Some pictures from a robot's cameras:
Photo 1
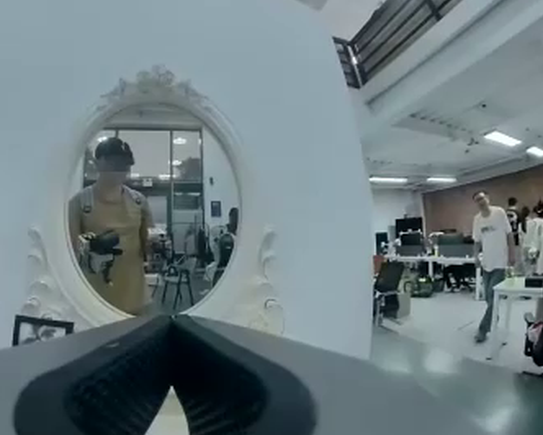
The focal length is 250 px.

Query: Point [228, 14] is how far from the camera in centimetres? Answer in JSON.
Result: {"answer_cm": 70.0}
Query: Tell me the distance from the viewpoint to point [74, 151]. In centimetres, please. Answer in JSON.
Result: {"answer_cm": 45.6}
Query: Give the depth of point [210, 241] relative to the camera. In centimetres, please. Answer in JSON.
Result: {"answer_cm": 64.0}
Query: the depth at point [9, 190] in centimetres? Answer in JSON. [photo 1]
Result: {"answer_cm": 36.9}
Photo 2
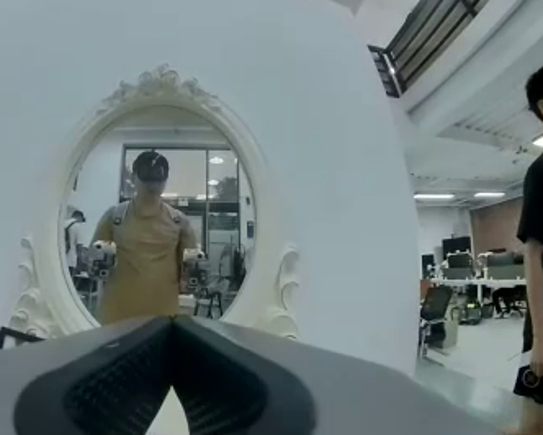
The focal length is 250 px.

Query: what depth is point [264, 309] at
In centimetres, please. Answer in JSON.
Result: {"answer_cm": 50.0}
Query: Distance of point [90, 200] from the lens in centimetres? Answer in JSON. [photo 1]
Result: {"answer_cm": 50.6}
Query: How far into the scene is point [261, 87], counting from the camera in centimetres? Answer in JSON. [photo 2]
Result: {"answer_cm": 60.5}
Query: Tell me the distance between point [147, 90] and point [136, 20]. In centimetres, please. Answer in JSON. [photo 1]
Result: {"answer_cm": 29.7}
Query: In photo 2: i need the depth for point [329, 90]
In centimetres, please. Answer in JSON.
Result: {"answer_cm": 67.8}
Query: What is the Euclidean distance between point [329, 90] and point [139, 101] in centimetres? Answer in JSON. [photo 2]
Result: {"answer_cm": 52.1}
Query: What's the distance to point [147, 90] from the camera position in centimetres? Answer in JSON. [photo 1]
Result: {"answer_cm": 53.3}
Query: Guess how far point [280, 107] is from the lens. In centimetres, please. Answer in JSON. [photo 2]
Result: {"answer_cm": 61.0}
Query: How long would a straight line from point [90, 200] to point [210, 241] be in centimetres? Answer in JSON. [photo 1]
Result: {"answer_cm": 33.6}
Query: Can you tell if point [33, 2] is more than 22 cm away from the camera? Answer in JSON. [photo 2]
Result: {"answer": true}
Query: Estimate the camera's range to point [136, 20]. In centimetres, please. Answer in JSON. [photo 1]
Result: {"answer_cm": 54.7}
